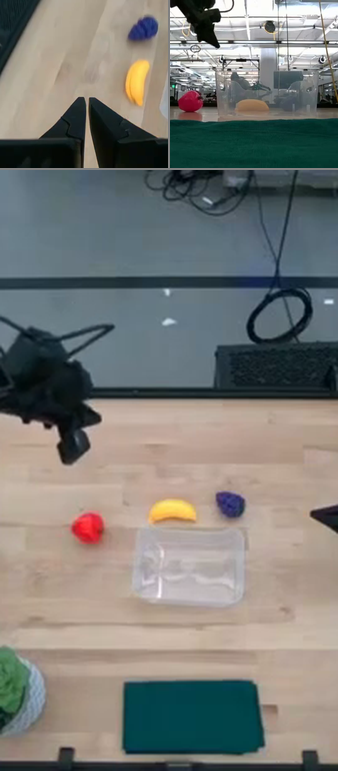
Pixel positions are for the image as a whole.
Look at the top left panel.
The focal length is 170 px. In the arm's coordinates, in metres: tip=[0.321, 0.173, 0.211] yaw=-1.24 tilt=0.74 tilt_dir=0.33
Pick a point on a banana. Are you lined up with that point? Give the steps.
Banana: pixel (136, 81)
Where the gripper would land if lowered straight down: (78, 132)
Gap right in the picture ≈ 0.108 m
Gap up in the picture ≈ 0.084 m
Picture right, in the arm's axes = (cos(yaw), sin(yaw)) = (cos(-1.24), sin(-1.24)) = (0.325, -0.946)
Picture up, in the arm's axes = (-sin(yaw), cos(yaw)) = (0.946, 0.325)
Move = gap right * picture right + gap up * picture up = 0.108 * (0.325, -0.946) + 0.084 * (0.946, 0.325) = (0.115, -0.075) m
Goal = tip + move = (0.321, 0.173) + (0.115, -0.075) = (0.436, 0.098) m
Length of the move = sqrt(0.115^2 + (-0.075)^2) = 0.137 m
Lined up (within 0.02 m)? 0.137 >= 0.02, so no
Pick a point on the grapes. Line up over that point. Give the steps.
Grapes: pixel (143, 28)
Where the gripper would land if lowered straight down: (78, 132)
Gap right in the picture ≈ 0.137 m
Gap up in the picture ≈ 0.200 m
Picture right, in the arm's axes = (cos(yaw), sin(yaw)) = (cos(-1.24), sin(-1.24)) = (0.325, -0.946)
Picture up, in the arm's axes = (-sin(yaw), cos(yaw)) = (0.946, 0.325)
Move = gap right * picture right + gap up * picture up = 0.137 * (0.325, -0.946) + 0.200 * (0.946, 0.325) = (0.234, -0.065) m
Goal = tip + move = (0.321, 0.173) + (0.234, -0.065) = (0.555, 0.108) m
Length of the move = sqrt(0.234^2 + (-0.065)^2) = 0.243 m
Lined up before moving (within 0.02 m)? 0.243 >= 0.02, so no
